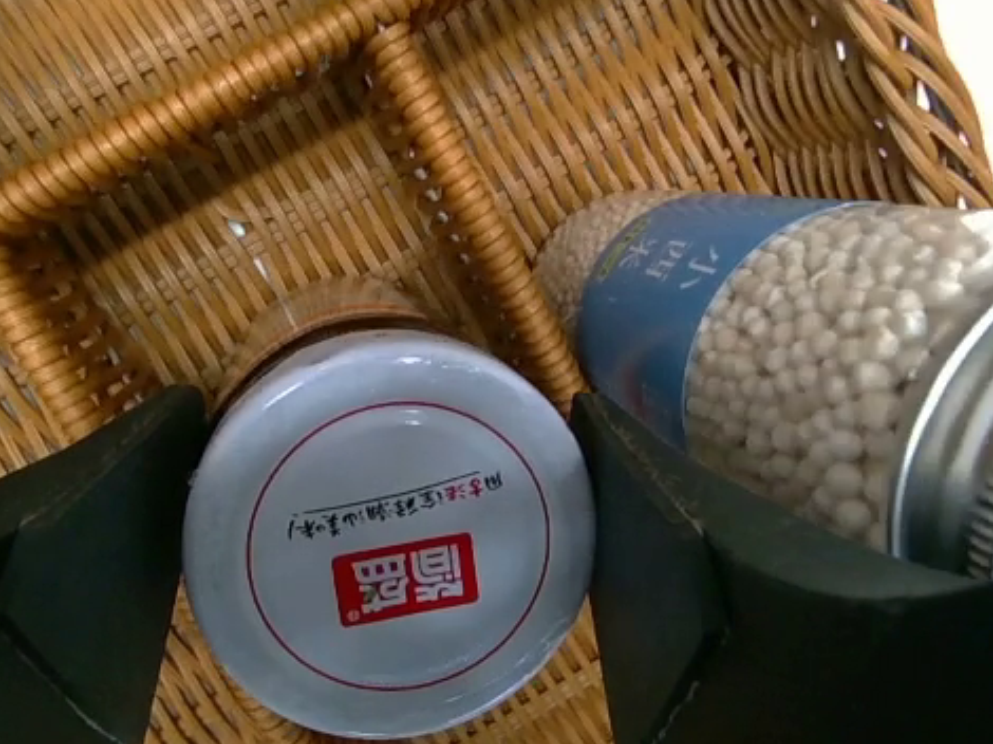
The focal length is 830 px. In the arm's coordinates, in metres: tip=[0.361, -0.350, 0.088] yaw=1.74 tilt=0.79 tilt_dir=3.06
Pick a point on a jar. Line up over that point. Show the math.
Jar: at (391, 525)
Spot straight below the gripper: (385, 409)
Error right in the image ≈ -0.005 m
Error up in the image ≈ -0.008 m
Image right, in the arm's axes = (cos(yaw), sin(yaw)) = (cos(1.74), sin(1.74)) = (-0.168, 0.986)
Image up, in the arm's axes = (-sin(yaw), cos(yaw)) = (-0.986, -0.168)
Move = error right × image right + error up × image up = -0.005 × (-0.168, 0.986) + (-0.008) × (-0.986, -0.168) = (0.009, -0.004) m
Target = tip + move = (0.361, -0.350) + (0.009, -0.004) = (0.370, -0.354) m
Length of the move = √(0.009² + (-0.004)²) = 0.010 m
Lined up already (within 0.02 m)? 0.010 < 0.02, so yes
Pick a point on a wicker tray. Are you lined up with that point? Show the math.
Wicker tray: at (691, 11)
Spot straight below the gripper: (385, 409)
Error right in the image ≈ 0.093 m
Error up in the image ≈ 0.087 m
Image right, in the arm's axes = (cos(yaw), sin(yaw)) = (cos(1.74), sin(1.74)) = (-0.168, 0.986)
Image up, in the arm's axes = (-sin(yaw), cos(yaw)) = (-0.986, -0.168)
Move = error right × image right + error up × image up = 0.093 × (-0.168, 0.986) + 0.087 × (-0.986, -0.168) = (-0.101, 0.077) m
Target = tip + move = (0.361, -0.350) + (-0.101, 0.077) = (0.260, -0.273) m
Length of the move = √((-0.101)² + 0.077²) = 0.127 m
Lined up (within 0.02 m)? 0.127 ≥ 0.02, so no
